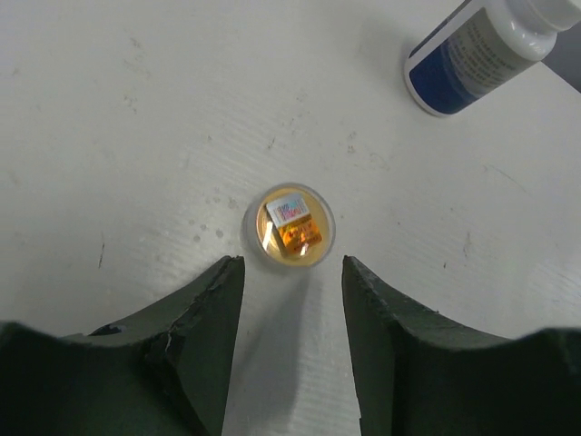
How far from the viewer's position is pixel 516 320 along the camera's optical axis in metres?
0.216

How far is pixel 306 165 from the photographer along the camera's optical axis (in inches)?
7.09

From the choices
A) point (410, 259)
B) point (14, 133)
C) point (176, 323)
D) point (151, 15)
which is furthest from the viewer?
point (410, 259)

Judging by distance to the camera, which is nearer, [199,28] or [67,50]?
[67,50]

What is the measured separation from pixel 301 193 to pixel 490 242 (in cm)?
13.7

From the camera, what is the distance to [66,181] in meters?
0.134

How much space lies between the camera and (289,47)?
0.193 metres

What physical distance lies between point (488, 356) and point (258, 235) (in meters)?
0.117

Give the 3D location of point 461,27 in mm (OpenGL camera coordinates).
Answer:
(91, 103, -187)

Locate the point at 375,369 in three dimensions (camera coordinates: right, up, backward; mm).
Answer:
(21, -36, -87)

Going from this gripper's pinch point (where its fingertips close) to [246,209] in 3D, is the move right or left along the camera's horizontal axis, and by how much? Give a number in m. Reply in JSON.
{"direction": "left", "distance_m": 0.020}

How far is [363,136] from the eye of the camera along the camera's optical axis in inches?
7.88

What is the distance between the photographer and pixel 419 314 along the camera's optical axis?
0.277 feet

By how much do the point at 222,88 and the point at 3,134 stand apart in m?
0.090

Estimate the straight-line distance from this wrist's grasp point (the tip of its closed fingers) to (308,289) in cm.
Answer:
2.2

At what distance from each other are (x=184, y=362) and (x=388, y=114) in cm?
18.5

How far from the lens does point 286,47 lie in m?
0.192

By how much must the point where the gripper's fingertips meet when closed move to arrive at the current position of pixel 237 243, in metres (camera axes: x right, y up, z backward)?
(-0.023, 0.008, -0.007)

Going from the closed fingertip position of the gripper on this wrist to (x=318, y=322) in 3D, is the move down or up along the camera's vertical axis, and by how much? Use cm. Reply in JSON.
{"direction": "down", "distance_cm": 2.8}

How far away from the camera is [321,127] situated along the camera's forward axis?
190mm

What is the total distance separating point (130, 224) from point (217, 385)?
72 millimetres

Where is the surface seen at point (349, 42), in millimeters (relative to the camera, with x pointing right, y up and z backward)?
(35, 108, -213)

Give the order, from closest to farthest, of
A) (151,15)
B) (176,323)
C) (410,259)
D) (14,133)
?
(176,323) → (14,133) → (151,15) → (410,259)

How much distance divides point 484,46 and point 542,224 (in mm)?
139

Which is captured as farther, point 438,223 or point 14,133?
point 438,223

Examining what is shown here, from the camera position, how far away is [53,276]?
12.5 centimetres

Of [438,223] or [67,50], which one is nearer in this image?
[67,50]
